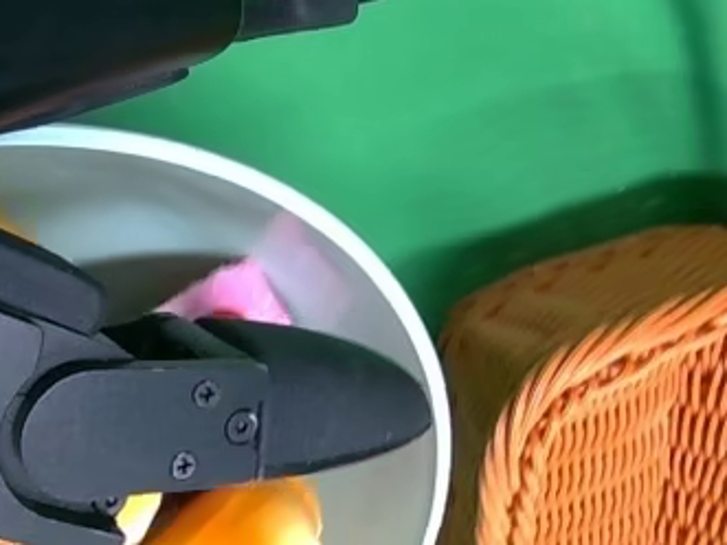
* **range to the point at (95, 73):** 8.5 cm
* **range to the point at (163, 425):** 11.6 cm
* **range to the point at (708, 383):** 39.0 cm
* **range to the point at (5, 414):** 10.4 cm
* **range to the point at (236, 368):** 12.2 cm
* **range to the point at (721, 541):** 41.8 cm
